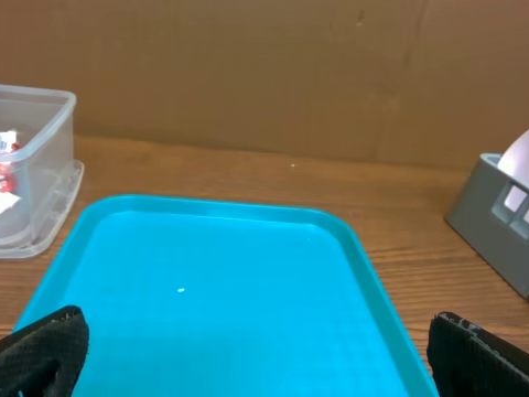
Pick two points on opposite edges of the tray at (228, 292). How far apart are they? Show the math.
Real size ≈ 30.1 cm
Edge pixels: (33, 296), (386, 296)
Apparent size = 386 − 33 = 353 px
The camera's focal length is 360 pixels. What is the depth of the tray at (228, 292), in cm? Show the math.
Distance = focal length × real size / apparent size = 360 × 30.1 / 353 = 30.7 cm
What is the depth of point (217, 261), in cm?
36.1
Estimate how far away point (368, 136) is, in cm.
63.3
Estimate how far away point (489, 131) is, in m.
0.662
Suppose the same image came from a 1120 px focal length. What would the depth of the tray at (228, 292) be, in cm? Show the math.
Distance = focal length × real size / apparent size = 1120 × 30.1 / 353 = 95.5 cm
